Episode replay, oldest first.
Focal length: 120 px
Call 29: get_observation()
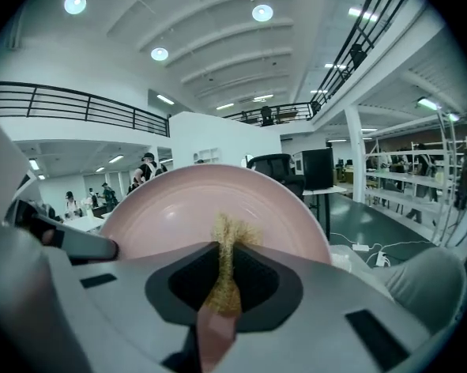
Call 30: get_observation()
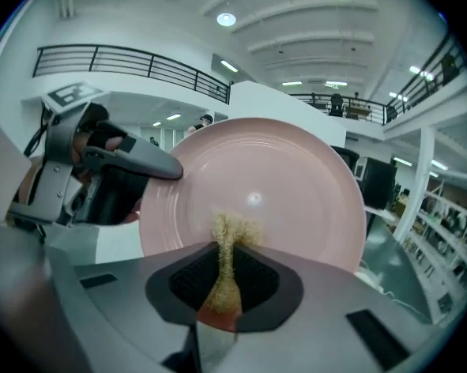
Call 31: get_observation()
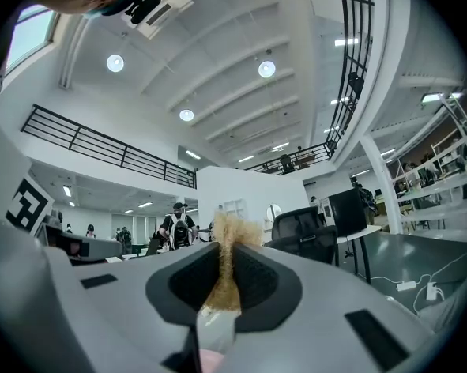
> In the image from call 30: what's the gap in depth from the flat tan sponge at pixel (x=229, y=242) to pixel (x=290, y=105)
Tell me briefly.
Something like 2.64 m.
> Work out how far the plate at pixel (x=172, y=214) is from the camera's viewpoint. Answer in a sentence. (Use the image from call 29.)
It's roughly 0.14 m from the lens.
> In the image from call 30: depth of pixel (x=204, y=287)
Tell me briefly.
Estimated at 0.08 m.
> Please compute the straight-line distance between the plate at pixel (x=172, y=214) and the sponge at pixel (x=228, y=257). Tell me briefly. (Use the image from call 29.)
About 0.09 m.
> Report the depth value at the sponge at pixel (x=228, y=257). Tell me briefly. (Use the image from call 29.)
Depth: 0.10 m.
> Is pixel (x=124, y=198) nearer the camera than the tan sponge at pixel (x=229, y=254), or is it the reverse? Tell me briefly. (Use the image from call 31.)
Going with the tan sponge at pixel (x=229, y=254).
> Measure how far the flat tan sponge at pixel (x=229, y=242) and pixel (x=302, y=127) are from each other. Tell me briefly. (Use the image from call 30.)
Just about 3.63 m.
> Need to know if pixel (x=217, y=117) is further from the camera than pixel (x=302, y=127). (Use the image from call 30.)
yes
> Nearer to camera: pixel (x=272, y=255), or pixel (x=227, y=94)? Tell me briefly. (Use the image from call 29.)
Closer: pixel (x=272, y=255)
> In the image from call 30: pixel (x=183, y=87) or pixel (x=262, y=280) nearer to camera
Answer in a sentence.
Pixel (x=262, y=280) is nearer the lens.
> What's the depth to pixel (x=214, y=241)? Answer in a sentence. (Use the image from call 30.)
The depth is 0.11 m.
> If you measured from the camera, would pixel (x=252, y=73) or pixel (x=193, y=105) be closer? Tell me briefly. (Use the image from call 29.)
Should be pixel (x=252, y=73).
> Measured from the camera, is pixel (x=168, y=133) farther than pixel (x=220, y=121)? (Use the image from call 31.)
no
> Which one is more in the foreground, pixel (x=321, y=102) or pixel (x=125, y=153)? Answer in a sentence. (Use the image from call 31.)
That would be pixel (x=125, y=153).
